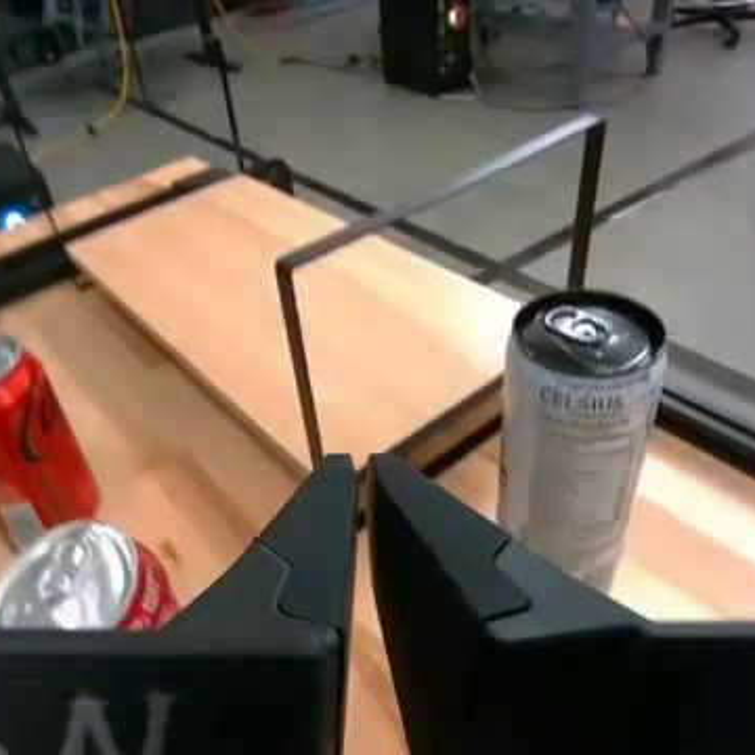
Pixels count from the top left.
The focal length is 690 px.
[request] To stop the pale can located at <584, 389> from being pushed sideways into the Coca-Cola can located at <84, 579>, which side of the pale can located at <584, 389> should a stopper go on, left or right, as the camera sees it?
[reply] Left
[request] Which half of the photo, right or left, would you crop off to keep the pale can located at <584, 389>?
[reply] Left
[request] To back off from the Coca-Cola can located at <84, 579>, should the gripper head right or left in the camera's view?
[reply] Right
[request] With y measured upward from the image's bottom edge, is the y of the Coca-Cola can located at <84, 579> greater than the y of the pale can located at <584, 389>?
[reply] No
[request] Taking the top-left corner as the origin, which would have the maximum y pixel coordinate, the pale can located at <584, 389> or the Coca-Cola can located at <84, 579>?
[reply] The Coca-Cola can
